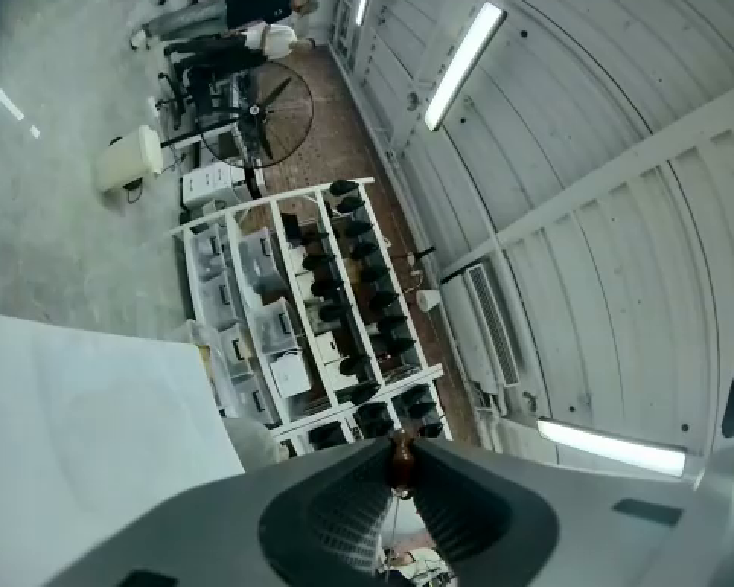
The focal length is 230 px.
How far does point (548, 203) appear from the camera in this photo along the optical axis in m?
1.427

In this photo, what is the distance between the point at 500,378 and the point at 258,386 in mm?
2637

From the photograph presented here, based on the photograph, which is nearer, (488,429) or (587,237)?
(587,237)

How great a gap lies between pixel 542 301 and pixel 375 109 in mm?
4803

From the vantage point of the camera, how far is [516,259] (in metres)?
2.195

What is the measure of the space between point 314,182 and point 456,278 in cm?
276.7

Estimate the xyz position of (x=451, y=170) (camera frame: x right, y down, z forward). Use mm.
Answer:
(1113, -1741, 2913)

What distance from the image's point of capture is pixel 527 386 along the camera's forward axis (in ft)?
7.475

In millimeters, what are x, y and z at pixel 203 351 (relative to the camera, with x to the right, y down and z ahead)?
(-1458, 467, 1826)

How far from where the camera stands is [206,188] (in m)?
2.610

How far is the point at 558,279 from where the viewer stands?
1740 mm

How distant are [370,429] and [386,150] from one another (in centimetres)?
448.7

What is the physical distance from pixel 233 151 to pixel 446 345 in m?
4.304

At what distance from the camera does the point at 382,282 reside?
2.465 metres

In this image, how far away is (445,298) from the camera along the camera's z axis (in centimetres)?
314.7

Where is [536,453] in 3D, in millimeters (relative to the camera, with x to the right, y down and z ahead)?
(2266, 2150, 2159)

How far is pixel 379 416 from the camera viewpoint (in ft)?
6.554

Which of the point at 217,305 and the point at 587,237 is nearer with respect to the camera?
the point at 587,237

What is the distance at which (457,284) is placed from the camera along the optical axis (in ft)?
9.161

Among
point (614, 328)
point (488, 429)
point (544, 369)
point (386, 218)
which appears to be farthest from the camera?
point (386, 218)

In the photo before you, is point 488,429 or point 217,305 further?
point 488,429

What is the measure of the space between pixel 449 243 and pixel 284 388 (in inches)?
115.36

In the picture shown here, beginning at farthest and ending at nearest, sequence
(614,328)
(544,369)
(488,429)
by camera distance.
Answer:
(488,429), (544,369), (614,328)
